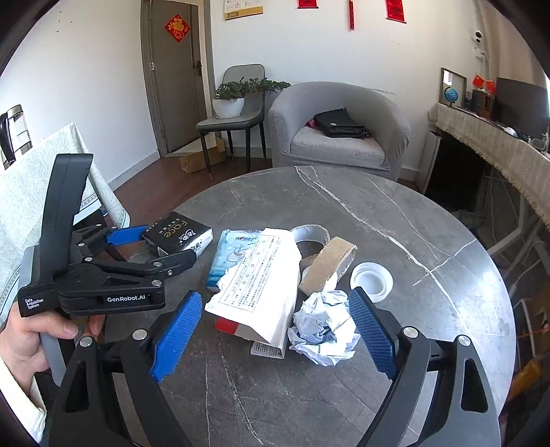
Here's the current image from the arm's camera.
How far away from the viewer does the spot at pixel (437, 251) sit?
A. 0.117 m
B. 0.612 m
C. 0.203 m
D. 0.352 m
C
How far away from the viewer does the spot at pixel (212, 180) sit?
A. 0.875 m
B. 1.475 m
B
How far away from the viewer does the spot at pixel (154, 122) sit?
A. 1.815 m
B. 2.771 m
A
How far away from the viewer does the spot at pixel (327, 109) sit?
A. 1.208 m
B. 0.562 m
A
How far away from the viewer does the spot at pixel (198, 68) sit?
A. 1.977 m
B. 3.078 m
A
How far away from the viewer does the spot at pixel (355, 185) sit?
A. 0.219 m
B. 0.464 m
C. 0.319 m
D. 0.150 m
C
